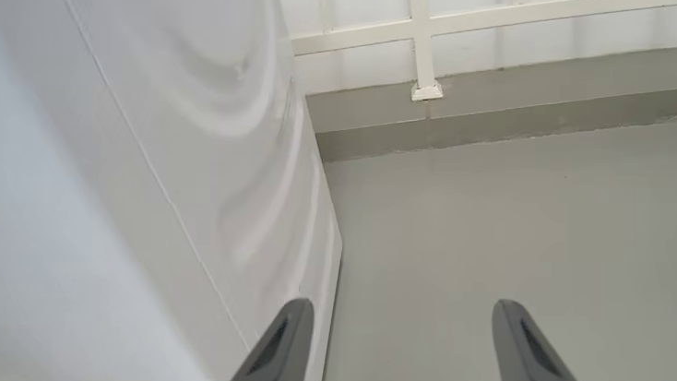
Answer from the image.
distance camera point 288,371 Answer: 7.9 cm.
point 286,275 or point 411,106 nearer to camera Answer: Point 286,275.
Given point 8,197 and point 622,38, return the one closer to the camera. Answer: Point 8,197.
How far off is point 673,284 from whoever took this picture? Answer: 53.2 cm.
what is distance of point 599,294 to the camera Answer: 54.9 cm.
